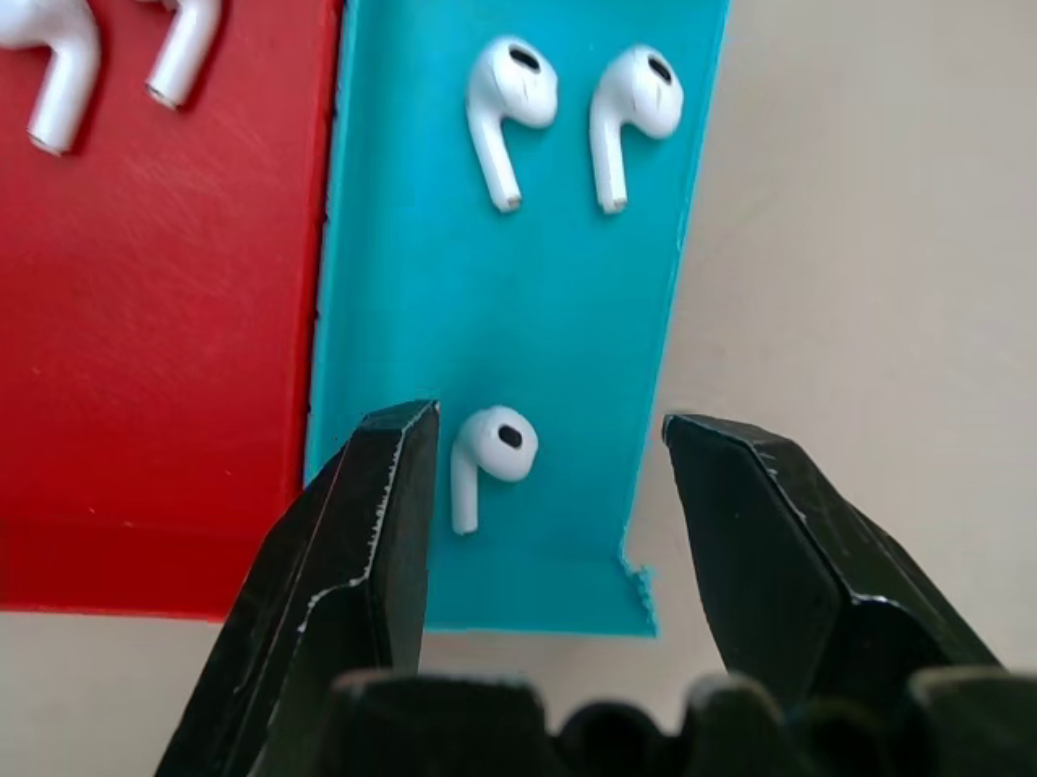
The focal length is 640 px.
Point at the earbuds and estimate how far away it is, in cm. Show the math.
Pixel: (485, 458)
Endpoints: (452, 495), (524, 417)
Size in the image = sqrt((524 - 452)^2 + (495 - 417)^2) = 106 px
True size ≈ 2.4 cm
Depth = focal length * true size / size in the image = 640 * 2.4 / 106 = 14.5 cm
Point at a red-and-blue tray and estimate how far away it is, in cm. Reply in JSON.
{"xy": [501, 340], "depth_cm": 14.2}
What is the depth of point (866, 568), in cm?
6.3
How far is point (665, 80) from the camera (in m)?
0.129
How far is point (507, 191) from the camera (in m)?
0.133
